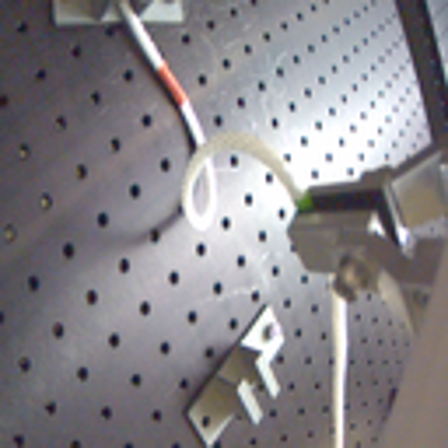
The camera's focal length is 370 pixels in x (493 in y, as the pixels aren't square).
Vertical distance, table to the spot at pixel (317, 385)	0.000 metres
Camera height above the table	0.214 metres
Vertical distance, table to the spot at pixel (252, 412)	0.029 metres
